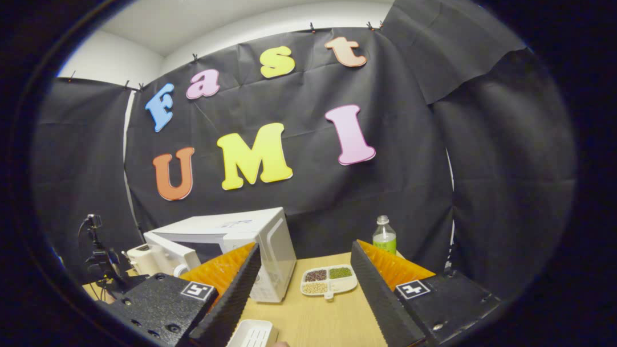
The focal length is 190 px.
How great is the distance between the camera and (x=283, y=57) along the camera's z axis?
2.747 ft

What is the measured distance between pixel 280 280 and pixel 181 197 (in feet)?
2.487

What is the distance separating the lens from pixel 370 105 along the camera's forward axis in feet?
2.590

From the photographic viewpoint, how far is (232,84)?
2.805ft

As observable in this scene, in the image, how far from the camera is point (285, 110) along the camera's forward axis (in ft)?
2.792

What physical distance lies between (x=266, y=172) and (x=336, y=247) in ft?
1.725

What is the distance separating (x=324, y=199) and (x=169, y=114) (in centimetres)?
107.4

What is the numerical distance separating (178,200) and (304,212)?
69.9 cm

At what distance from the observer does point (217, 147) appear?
0.858m

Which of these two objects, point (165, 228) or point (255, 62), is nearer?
point (165, 228)

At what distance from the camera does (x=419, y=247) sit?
75.6 centimetres

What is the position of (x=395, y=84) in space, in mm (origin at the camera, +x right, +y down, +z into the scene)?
(461, -521, 771)

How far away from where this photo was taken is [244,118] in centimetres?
85.8

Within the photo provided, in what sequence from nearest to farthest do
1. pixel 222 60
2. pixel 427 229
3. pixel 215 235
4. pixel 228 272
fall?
1. pixel 228 272
2. pixel 215 235
3. pixel 427 229
4. pixel 222 60

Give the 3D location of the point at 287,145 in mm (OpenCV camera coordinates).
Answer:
(-97, -152, 845)

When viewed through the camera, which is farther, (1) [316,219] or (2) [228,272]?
(1) [316,219]

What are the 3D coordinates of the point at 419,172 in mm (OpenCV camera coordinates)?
(528, -2, 756)

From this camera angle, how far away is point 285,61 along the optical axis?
83.8 centimetres

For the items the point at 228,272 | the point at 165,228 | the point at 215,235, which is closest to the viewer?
the point at 228,272

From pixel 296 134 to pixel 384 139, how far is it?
41.8 cm

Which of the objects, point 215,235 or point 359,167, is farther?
point 359,167

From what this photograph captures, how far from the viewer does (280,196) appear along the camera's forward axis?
831 mm

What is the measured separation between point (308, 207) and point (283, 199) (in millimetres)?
124
